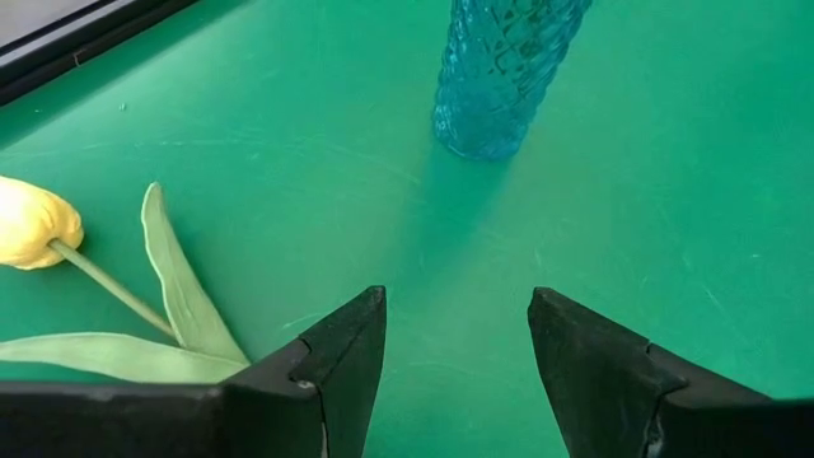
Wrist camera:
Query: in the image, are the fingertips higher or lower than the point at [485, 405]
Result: The fingertips are higher in the image.
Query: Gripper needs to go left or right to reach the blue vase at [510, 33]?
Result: From what I can see, right.
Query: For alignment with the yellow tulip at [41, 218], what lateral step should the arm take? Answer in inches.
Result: Looks like 6.1 inches left.
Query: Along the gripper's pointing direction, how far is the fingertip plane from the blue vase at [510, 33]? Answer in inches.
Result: 3.0 inches or so.
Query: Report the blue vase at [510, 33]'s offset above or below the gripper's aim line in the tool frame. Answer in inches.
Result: It's 2.9 inches up.
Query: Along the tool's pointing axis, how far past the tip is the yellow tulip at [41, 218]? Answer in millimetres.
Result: 54 millimetres from the fingertips.
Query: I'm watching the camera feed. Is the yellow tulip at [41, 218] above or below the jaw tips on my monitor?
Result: The yellow tulip at [41, 218] appears above the jaw tips in the picture.
